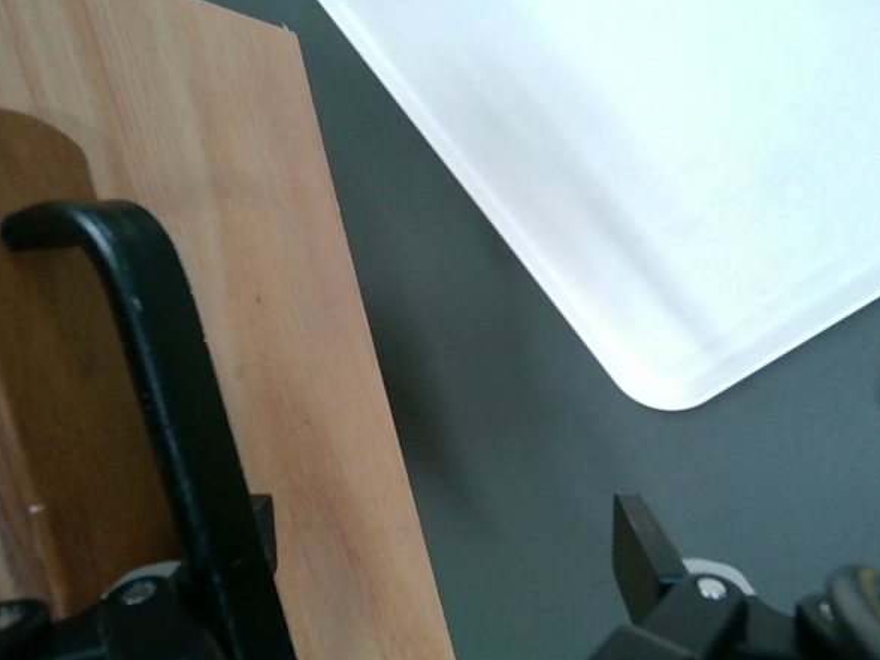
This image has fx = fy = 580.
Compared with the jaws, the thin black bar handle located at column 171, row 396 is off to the left.
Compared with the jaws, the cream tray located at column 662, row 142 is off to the right.
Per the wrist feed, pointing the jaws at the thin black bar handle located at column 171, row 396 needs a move up.
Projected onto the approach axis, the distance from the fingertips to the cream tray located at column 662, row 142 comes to 16.6 cm.
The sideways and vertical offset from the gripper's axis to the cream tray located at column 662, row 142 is 10.8 cm right and 12.0 cm up.
